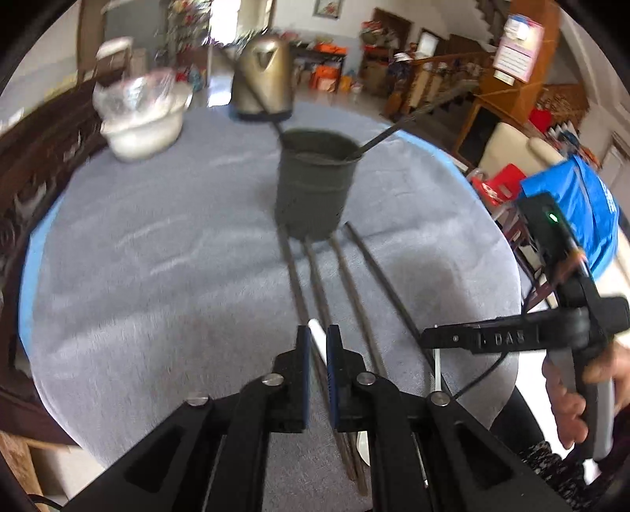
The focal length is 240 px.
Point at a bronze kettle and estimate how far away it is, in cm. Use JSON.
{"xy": [261, 77], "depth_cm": 37.3}
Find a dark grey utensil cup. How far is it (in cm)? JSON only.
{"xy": [312, 182], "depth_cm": 20.5}
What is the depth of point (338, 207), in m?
0.242
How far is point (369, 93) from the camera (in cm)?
360.9
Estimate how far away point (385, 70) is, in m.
3.189
